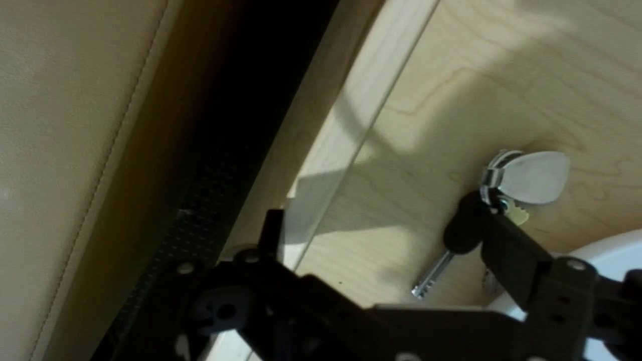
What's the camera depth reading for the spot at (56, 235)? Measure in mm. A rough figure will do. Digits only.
193
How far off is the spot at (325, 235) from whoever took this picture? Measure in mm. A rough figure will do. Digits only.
171
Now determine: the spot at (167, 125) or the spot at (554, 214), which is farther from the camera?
spot at (167, 125)
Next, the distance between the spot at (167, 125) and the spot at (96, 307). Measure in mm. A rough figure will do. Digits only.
176
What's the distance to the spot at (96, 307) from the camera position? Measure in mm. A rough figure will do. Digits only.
315
